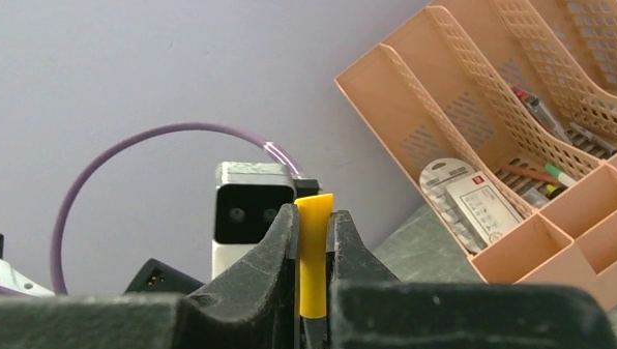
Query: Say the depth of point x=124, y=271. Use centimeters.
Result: roughly 69.9 centimeters
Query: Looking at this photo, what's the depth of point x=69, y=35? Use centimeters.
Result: roughly 63.0 centimeters
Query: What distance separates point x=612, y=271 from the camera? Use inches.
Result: roughly 15.1 inches
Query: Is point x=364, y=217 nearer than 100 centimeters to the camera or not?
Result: yes
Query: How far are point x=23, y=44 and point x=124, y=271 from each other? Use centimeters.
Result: roughly 34.8 centimeters
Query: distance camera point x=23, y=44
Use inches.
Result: roughly 24.4 inches
